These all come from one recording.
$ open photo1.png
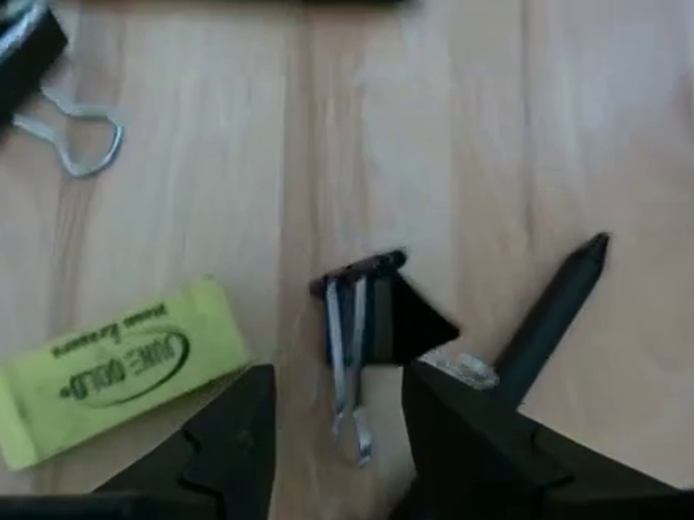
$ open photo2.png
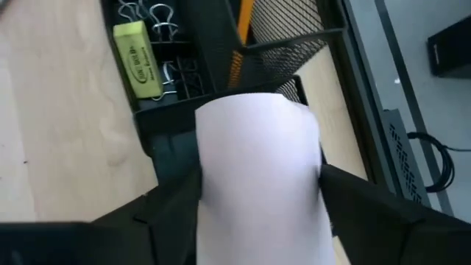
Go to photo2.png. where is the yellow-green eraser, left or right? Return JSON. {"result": "left"}
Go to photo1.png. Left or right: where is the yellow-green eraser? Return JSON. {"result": "left"}
